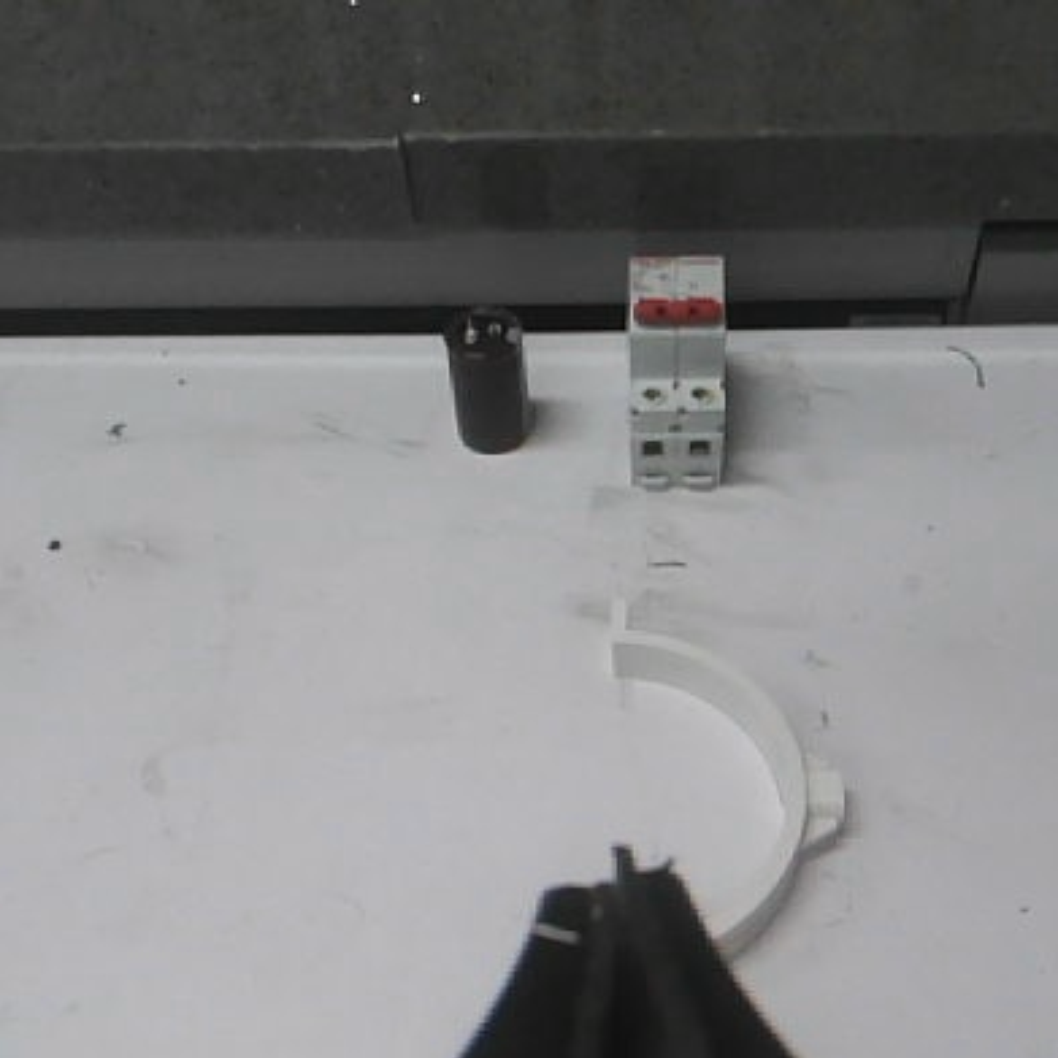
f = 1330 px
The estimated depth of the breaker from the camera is 19 inches.
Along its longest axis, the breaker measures 3 inches.
